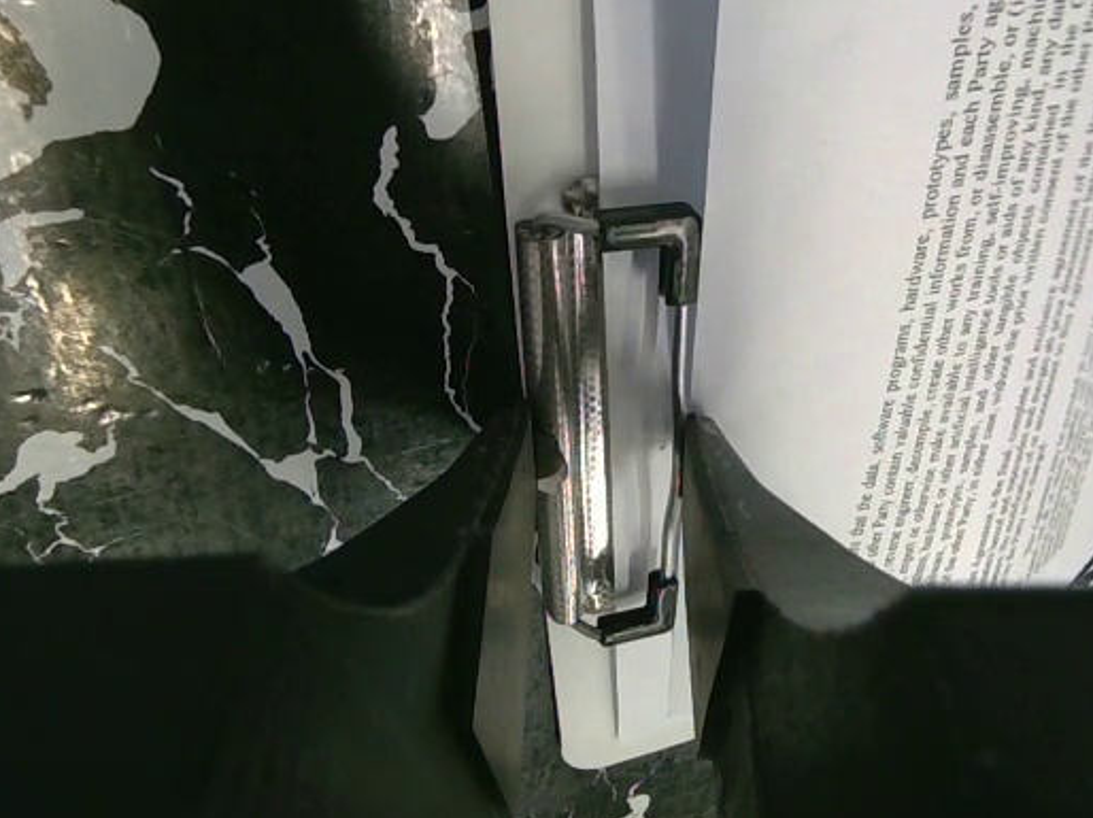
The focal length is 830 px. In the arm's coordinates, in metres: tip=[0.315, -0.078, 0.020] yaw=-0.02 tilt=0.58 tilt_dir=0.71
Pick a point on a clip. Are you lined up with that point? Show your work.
Clip: pixel (570, 425)
Going straight down, the gripper lands at: (615, 433)
Offset right in the image ≈ -0.009 m
Offset up in the image ≈ 0.005 m
Image right, in the arm's axes = (cos(yaw), sin(yaw)) = (cos(-0.02), sin(-0.02)) = (1.000, -0.020)
Image up, in the arm's axes = (-sin(yaw), cos(yaw)) = (0.020, 1.000)
Move = offset right × image right + offset up × image up = -0.009 × (1.000, -0.020) + 0.005 × (0.020, 1.000) = (-0.009, 0.005) m
Target = tip + move = (0.315, -0.078) + (-0.009, 0.005) = (0.306, -0.073) m
Length of the move = √((-0.009)² + 0.005²) = 0.010 m
Lined up (within 0.02 m)? 0.010 < 0.02, so yes
